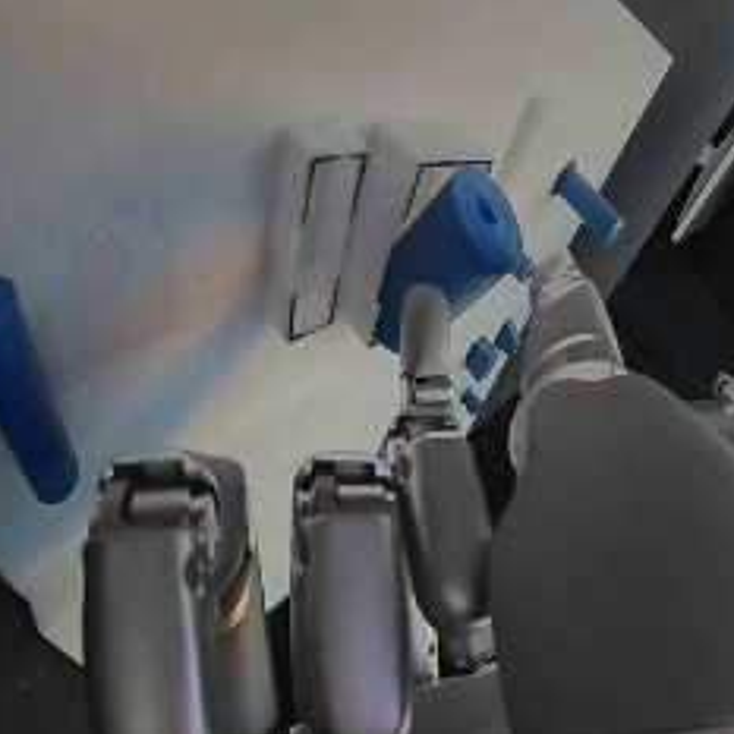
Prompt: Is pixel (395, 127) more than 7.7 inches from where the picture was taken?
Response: Nope

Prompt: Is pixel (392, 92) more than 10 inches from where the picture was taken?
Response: Nope

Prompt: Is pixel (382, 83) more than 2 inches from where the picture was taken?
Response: Yep

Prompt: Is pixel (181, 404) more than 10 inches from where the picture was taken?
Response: Nope

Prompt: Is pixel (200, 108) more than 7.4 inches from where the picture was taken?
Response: Nope

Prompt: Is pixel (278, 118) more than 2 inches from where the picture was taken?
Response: Yep

